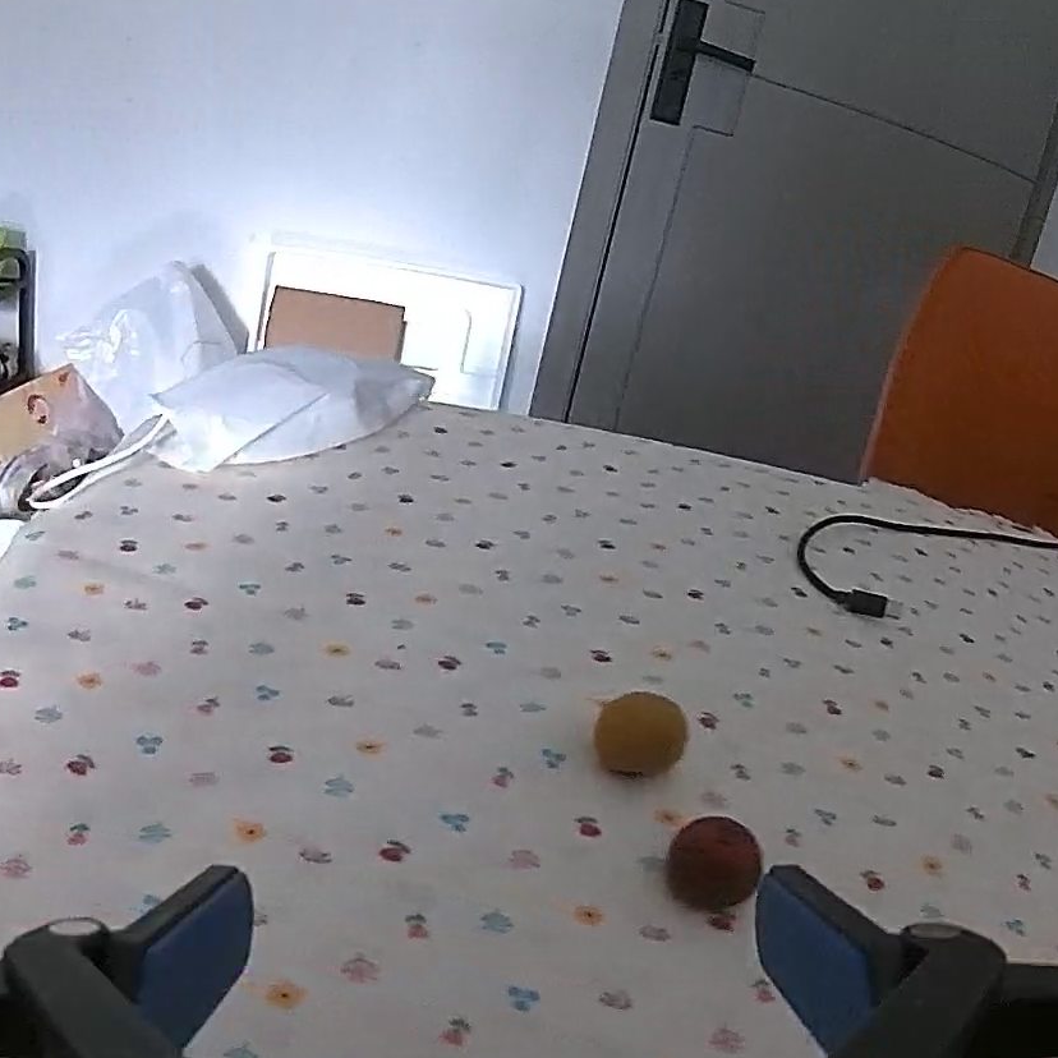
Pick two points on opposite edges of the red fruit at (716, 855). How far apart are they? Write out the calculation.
Physical span ≈ 2.7 cm
Edge pixels: (698, 911), (729, 818)
Span in pixels = sqrt((729 - 698)^2 + (911 - 818)^2) = 98 px
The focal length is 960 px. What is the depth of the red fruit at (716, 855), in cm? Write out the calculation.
Distance from the camera = focal length * physical span / span in pixels = 960 * 2.7 / 98 = 26.4 cm
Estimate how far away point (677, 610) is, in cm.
38.3
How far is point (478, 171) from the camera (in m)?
1.52
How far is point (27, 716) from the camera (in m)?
0.26
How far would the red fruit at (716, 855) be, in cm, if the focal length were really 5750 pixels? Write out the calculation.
Distance from the camera = focal length * physical span / span in pixels = 5750 * 2.7 / 98 = 158.4 cm
